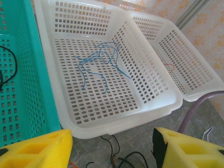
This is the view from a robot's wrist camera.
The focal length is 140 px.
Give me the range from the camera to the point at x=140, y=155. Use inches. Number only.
12.1
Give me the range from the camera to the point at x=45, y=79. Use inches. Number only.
7.9
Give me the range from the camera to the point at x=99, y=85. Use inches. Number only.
14.1
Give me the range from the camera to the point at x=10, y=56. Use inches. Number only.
12.1
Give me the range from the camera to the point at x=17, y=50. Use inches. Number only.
12.4
